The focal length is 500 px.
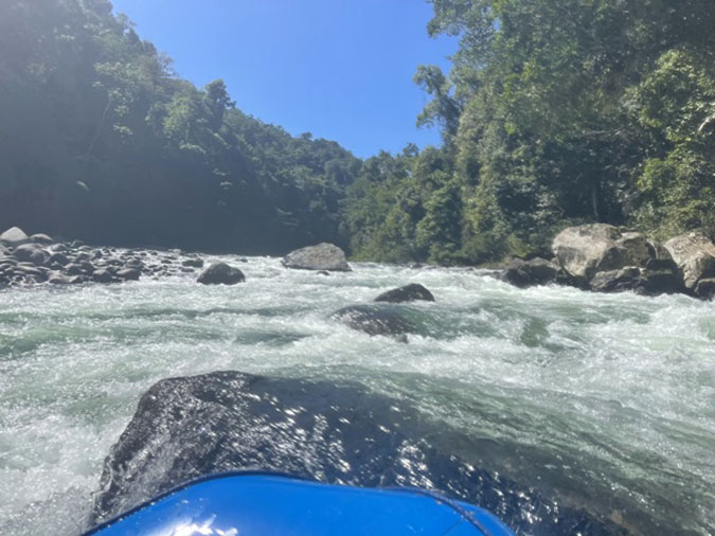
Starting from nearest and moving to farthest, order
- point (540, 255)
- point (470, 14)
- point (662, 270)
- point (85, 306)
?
1. point (85, 306)
2. point (662, 270)
3. point (540, 255)
4. point (470, 14)

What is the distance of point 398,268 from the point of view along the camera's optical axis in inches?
747

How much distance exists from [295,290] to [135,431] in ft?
24.7

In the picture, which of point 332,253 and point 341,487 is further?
point 332,253

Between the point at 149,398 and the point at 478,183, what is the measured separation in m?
22.6

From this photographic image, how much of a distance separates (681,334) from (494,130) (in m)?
16.9

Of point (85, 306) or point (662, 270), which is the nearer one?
point (85, 306)

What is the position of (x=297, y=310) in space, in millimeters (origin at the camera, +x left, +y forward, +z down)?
(891, 7348, 633)

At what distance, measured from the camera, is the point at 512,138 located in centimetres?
2031

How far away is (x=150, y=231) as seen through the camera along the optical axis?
36.7 m

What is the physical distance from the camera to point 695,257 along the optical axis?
9852 mm

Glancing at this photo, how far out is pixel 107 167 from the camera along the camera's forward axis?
3466 centimetres

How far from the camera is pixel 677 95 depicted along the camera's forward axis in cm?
1084

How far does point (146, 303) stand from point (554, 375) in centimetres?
609

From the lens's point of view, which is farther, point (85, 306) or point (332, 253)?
point (332, 253)

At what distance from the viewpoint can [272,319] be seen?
671cm

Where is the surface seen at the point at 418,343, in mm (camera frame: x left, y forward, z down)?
(-668, 5414, 823)

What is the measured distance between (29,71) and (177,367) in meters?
34.2

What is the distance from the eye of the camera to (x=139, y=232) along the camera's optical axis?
35812 millimetres

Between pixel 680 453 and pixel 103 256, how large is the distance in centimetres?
1525

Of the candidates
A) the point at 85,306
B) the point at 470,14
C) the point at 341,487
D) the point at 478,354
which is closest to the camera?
the point at 341,487

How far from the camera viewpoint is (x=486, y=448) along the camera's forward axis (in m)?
2.62

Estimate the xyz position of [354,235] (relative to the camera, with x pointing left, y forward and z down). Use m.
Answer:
(0.24, 38.34, -2.49)
